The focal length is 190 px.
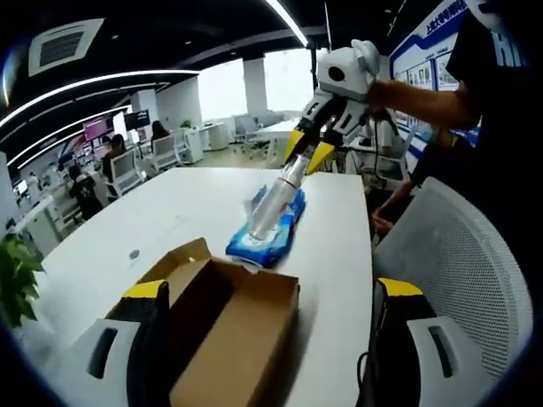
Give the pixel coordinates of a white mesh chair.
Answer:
(461,264)

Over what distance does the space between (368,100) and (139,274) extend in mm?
593

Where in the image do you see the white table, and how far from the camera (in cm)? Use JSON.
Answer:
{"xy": [160, 211], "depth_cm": 63.4}

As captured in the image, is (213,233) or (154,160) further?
(154,160)

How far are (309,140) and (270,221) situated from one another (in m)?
0.123

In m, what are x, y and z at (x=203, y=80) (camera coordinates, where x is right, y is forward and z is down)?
(-2.157, 4.672, -3.871)

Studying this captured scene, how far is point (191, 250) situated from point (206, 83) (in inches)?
239.81

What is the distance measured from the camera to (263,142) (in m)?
4.016

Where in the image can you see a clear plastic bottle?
(274, 201)

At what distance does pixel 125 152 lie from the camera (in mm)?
1870

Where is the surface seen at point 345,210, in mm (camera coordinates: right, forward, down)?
(231, 550, 21)

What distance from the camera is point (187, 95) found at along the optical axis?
196.36 inches

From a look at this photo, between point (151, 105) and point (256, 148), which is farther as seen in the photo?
point (151, 105)

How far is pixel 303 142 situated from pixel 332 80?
3.84 inches

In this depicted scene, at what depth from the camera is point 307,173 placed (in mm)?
231

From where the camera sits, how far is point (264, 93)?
4.485 metres

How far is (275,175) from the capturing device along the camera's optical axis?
2.765 feet

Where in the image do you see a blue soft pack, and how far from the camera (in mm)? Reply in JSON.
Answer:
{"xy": [268, 231], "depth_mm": 244}

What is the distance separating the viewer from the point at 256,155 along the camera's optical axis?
12.962ft

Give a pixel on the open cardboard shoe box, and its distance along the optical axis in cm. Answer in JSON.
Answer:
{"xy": [222, 335], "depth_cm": 24.6}

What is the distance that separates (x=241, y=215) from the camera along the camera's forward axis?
57.4 cm

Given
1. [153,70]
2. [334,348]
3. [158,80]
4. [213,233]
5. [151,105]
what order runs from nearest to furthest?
[334,348] < [213,233] < [153,70] < [158,80] < [151,105]
